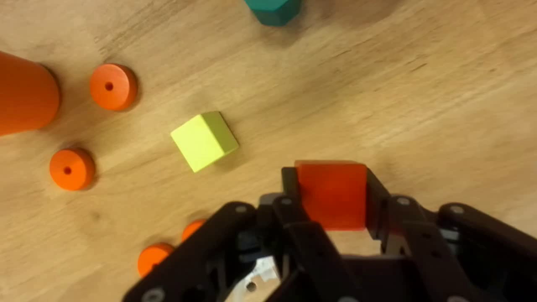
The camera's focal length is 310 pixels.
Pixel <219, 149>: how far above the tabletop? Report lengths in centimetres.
2.9cm

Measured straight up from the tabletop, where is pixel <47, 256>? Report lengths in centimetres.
0.0cm

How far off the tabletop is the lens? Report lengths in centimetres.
23.8cm

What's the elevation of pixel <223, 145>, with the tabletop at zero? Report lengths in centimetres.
2.4cm

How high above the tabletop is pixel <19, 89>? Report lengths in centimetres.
4.4cm

